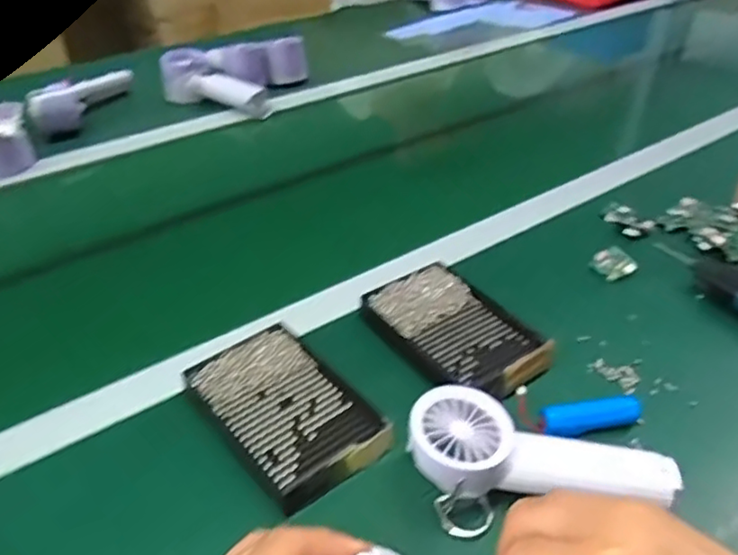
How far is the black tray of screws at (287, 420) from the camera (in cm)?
44.3
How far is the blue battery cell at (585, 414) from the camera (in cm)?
43.8
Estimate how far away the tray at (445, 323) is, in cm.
50.7
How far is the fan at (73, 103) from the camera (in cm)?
89.1
